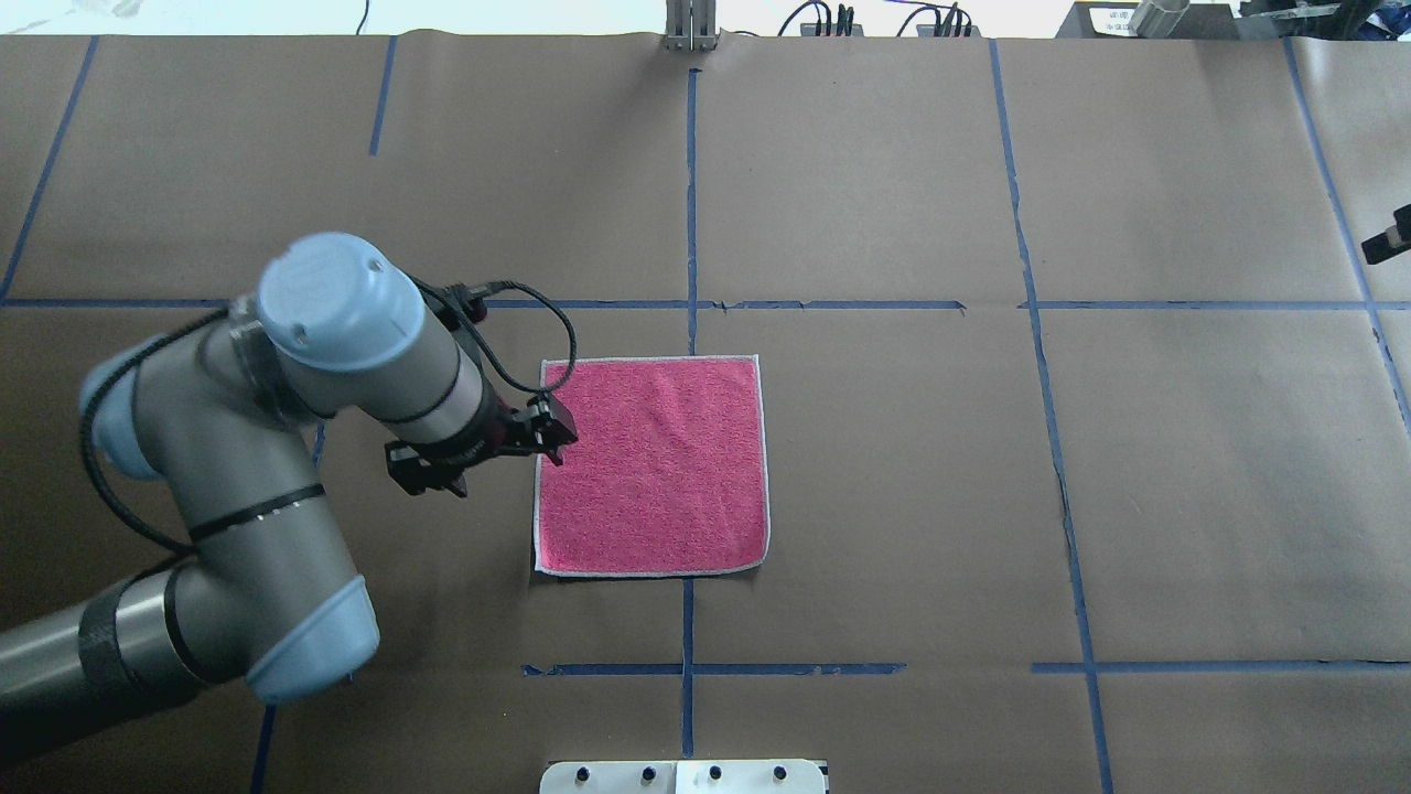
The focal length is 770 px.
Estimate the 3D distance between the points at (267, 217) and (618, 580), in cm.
61.8
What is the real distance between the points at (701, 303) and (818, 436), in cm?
20.6
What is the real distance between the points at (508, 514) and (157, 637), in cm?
39.6
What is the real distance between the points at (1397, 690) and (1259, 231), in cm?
52.1
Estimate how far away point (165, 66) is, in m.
1.02
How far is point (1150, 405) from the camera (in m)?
0.86
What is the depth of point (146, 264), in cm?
90.6
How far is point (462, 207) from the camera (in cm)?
94.1
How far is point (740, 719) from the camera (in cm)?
74.0
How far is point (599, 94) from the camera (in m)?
1.01
